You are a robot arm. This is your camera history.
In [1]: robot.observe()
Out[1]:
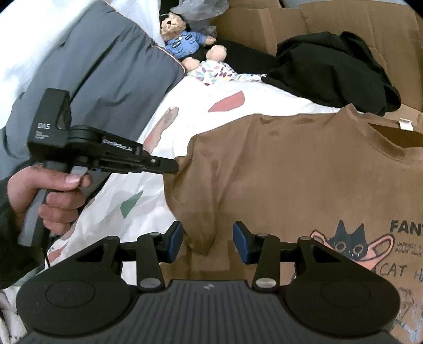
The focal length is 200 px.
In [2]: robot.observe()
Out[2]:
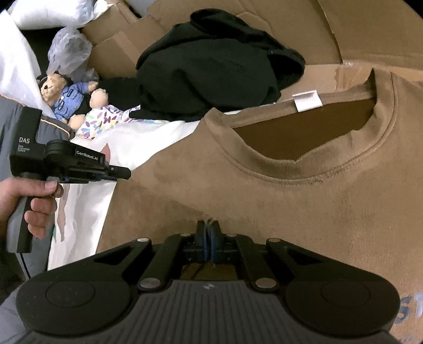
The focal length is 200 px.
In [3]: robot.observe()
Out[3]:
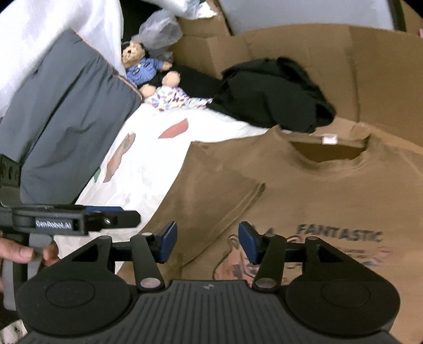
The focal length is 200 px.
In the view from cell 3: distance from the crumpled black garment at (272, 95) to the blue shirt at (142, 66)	510 mm
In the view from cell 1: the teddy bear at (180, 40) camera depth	536 mm
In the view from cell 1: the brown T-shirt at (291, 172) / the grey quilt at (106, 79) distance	484 mm
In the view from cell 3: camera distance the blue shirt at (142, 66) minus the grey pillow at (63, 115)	173 mm
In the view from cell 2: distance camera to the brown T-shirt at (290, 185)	129 mm
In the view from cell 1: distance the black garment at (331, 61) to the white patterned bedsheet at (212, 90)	277 mm
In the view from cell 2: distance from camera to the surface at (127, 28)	320 mm
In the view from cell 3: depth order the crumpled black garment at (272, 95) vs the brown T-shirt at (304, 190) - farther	the crumpled black garment
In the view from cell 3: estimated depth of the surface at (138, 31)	566 mm
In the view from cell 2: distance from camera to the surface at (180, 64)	232 mm
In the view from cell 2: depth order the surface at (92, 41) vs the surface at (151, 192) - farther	the surface at (92, 41)
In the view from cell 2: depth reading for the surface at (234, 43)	221 mm
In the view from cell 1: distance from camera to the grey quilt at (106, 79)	417 mm
